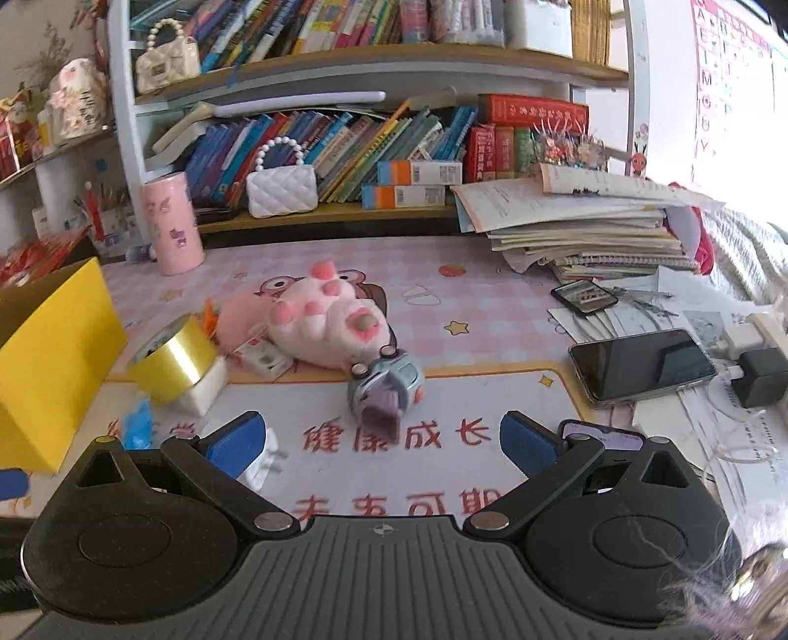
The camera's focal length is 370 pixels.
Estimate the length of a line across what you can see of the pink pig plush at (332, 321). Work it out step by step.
Physical size ≈ 7.4 cm
Edges: (297, 358), (355, 298)
Size in pixels = sqrt((355 - 297)^2 + (358 - 298)^2) = 83 px
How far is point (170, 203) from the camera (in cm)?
49.4
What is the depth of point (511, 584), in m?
0.041
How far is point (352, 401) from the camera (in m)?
0.263
